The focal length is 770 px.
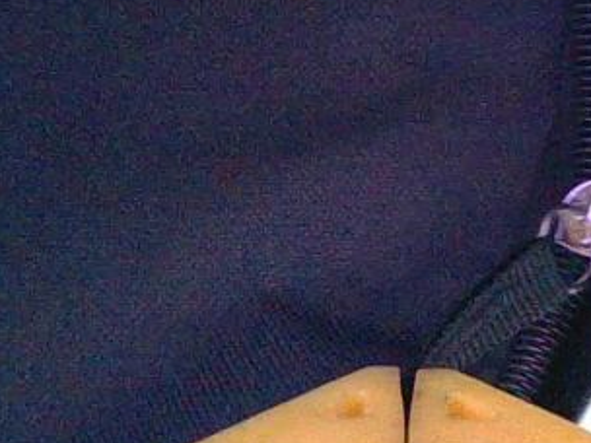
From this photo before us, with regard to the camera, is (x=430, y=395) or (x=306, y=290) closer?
(x=430, y=395)

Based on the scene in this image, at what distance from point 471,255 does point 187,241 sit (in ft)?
0.172

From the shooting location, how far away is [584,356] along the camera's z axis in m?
0.124

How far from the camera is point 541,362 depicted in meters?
0.121

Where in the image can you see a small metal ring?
[584, 222]

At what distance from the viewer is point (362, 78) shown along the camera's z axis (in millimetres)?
134

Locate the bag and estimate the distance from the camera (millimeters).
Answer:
(166, 47), 131 millimeters

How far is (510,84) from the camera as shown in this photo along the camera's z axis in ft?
0.443

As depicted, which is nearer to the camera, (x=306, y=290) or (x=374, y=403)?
(x=374, y=403)

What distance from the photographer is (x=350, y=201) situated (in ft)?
0.460

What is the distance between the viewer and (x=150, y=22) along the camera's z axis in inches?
5.10

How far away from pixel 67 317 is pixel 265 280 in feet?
0.116

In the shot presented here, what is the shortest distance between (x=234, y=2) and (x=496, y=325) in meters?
0.069

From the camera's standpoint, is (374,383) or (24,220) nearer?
(374,383)

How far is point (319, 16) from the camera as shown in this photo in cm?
13.0

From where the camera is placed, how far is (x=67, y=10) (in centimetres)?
12.8

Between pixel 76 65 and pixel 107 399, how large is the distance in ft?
0.202

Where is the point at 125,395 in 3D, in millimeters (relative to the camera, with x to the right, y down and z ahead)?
(-31, 31, 150)

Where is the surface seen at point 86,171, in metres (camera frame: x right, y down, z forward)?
(-0.036, -0.009, 0.137)
